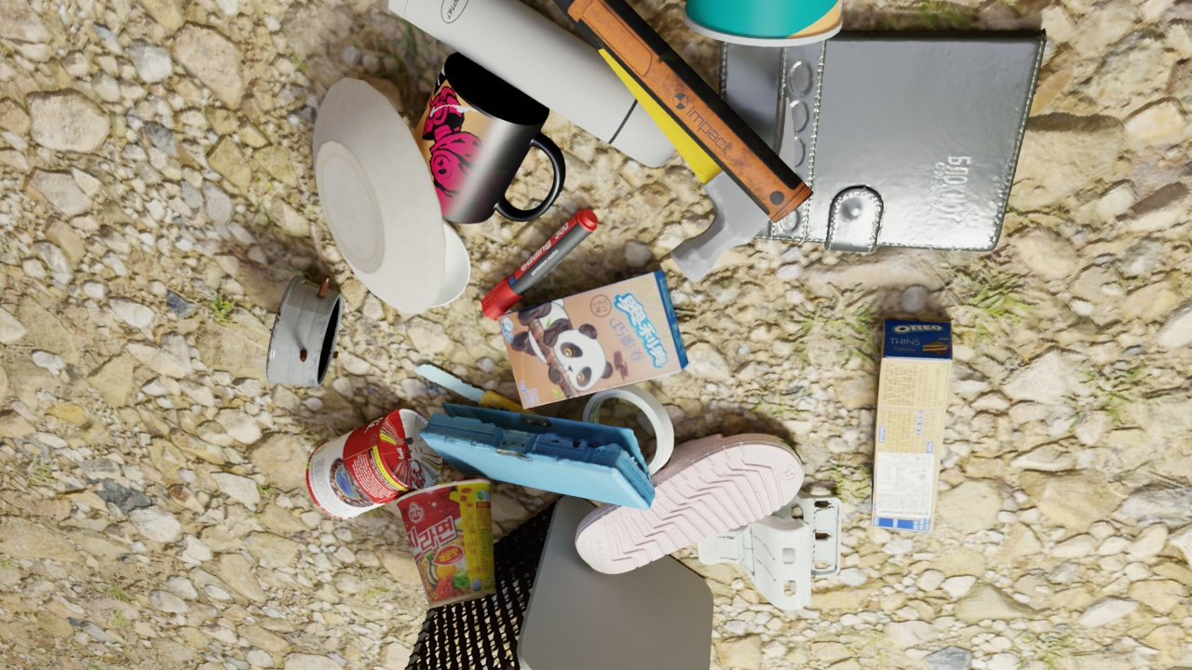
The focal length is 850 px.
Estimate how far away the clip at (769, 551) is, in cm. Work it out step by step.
Endpoints: (698, 551), (840, 552)
Real span ≈ 14.4 cm
Apparent span = √((840 − 698)² + (552 − 551)²) = 142 px
Depth = focal length × real span ÷ apparent span = 850 × 14.4 ÷ 142 = 86.2 cm
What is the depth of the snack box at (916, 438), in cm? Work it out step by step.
Endpoints: (919, 321), (899, 528)
Real span ≈ 18.2 cm
Apparent span = √((919 − 899)² + (528 − 321)²) = 208 px
Depth = focal length × real span ÷ apparent span = 850 × 18.2 ÷ 208 = 74.4 cm
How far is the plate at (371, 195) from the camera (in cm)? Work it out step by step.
Endpoints: (337, 81), (419, 313)
Real span ≈ 19.2 cm
Apparent span = √((419 − 337)² + (313 − 81)²) = 246 px
Depth = focal length × real span ÷ apparent span = 850 × 19.2 ÷ 246 = 66.3 cm
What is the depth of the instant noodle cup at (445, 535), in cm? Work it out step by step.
Endpoints: (438, 484), (464, 601)
Real span ≈ 12.1 cm
Apparent span = √((464 − 438)² + (601 − 484)²) = 120 px
Depth = focal length × real span ÷ apparent span = 850 × 12.1 ÷ 120 = 85.7 cm
